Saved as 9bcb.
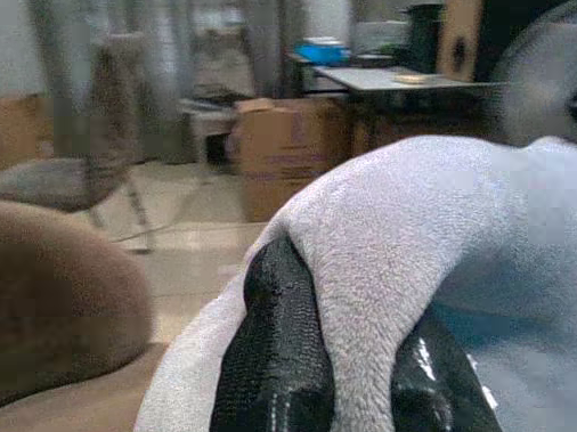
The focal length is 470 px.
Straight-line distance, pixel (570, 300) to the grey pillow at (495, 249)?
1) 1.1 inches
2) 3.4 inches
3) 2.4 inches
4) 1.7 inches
1)

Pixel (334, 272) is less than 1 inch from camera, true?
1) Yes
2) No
2)

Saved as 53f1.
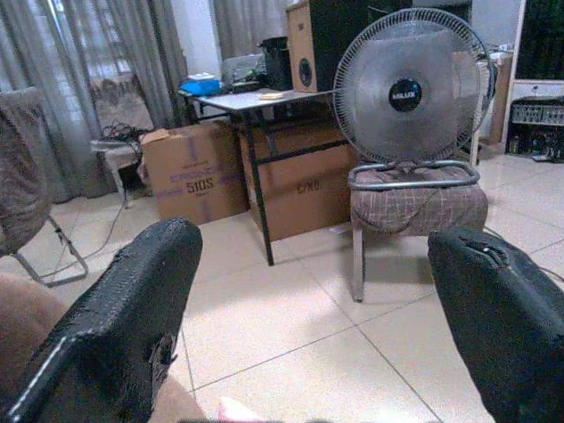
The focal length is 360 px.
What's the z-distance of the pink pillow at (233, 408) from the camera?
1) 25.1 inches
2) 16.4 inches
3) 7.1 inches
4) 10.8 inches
1)

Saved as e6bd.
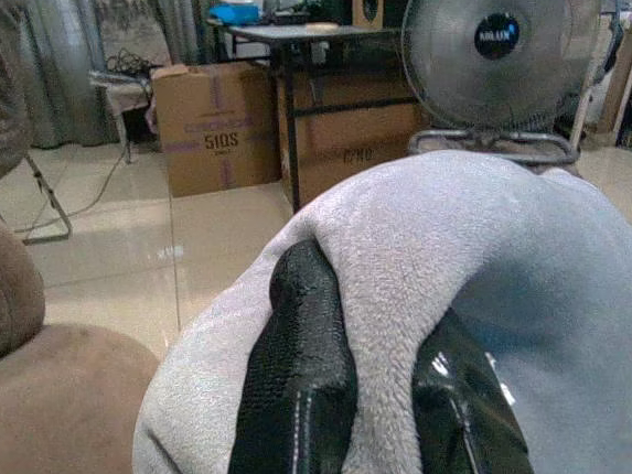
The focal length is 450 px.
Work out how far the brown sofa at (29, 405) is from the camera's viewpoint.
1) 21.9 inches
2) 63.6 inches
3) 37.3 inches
1)

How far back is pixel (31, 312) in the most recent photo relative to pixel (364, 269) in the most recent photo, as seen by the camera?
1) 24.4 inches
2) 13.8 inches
1)

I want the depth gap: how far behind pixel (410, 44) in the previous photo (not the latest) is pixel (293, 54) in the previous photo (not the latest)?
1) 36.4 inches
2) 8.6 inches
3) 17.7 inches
3)

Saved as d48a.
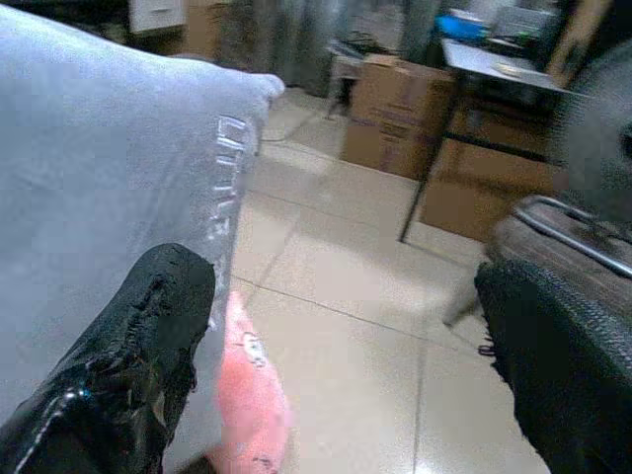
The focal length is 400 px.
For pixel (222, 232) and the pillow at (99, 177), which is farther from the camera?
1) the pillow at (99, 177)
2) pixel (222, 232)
2)

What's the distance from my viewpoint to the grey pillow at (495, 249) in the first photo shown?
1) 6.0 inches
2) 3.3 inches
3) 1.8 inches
2)

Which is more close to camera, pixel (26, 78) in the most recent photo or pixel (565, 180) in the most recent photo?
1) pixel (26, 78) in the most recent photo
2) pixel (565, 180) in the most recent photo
1)

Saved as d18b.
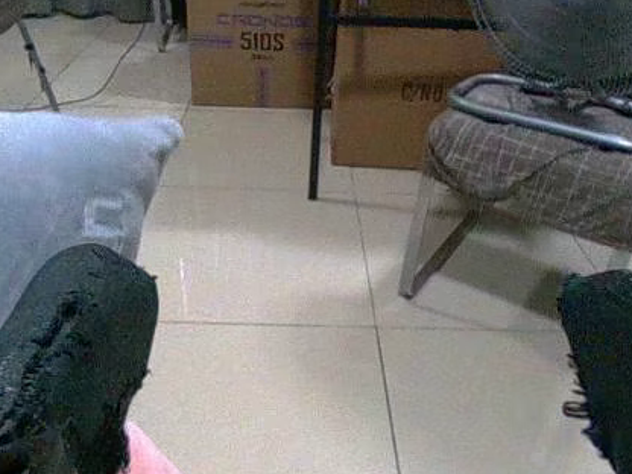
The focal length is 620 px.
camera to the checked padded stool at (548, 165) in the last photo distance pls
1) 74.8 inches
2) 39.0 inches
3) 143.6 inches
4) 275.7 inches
2)

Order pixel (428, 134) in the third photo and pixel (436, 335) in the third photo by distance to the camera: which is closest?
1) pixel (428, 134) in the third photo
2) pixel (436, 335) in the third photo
2)

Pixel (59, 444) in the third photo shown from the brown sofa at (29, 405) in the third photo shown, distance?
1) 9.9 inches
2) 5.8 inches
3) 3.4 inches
3)

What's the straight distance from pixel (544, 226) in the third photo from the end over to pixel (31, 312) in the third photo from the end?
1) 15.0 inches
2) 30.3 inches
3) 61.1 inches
2)

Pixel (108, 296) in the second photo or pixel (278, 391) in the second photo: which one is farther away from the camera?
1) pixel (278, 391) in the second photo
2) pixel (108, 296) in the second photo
1)

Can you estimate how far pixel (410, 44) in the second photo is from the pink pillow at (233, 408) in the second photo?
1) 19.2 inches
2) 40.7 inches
2)

